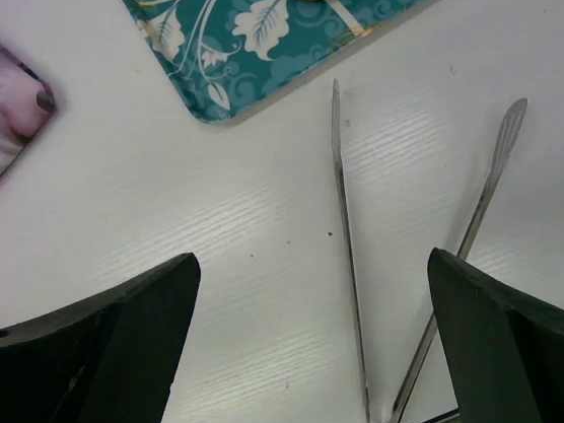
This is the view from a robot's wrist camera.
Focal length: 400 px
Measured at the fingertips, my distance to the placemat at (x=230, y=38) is 9.4 inches.
